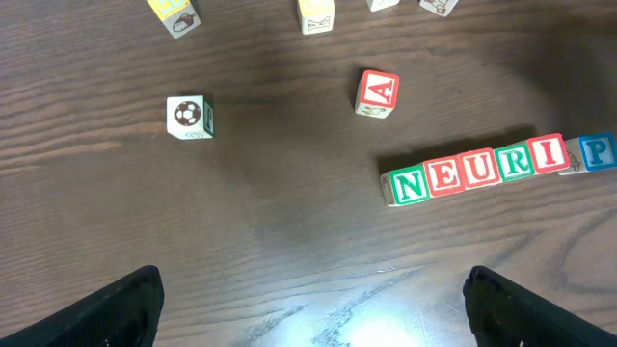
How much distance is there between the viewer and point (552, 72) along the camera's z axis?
0.973ft

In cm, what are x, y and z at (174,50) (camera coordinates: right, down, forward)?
(-12.8, -11.6, 29.3)

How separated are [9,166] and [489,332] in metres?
0.377

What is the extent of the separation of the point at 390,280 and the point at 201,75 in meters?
0.252

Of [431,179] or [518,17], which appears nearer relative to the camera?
[431,179]

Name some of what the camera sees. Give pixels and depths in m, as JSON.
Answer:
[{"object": "soccer-ball block", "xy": [190, 117], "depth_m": 0.253}]

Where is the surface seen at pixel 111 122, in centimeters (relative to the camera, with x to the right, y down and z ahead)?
(-18.2, -4.7, 28.4)

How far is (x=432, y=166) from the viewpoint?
0.254 metres

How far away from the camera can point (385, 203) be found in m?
0.280

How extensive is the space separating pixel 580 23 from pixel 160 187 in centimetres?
42.9

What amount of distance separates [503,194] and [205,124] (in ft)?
0.884

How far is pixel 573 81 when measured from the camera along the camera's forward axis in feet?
0.971

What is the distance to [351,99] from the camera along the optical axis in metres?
0.290

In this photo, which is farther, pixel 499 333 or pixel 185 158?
pixel 185 158

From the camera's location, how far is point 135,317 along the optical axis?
0.085m

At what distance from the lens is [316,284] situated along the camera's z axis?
10.67 inches

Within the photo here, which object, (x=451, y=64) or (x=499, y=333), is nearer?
(x=499, y=333)

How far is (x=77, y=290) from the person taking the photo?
268 millimetres
